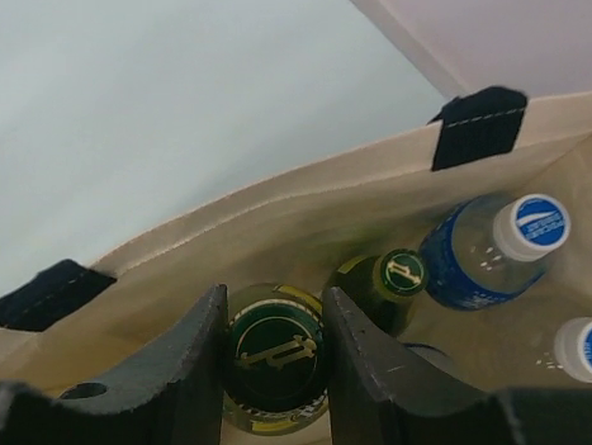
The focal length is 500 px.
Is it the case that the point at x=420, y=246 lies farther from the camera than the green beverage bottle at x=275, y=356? Yes.
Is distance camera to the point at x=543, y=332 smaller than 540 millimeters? Yes.
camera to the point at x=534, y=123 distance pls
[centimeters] 21.7 centimeters.
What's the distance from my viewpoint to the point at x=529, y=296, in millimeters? 288 millimeters.
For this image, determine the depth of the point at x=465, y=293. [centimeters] 29.5 centimeters.
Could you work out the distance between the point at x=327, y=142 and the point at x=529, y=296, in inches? 9.6 inches.
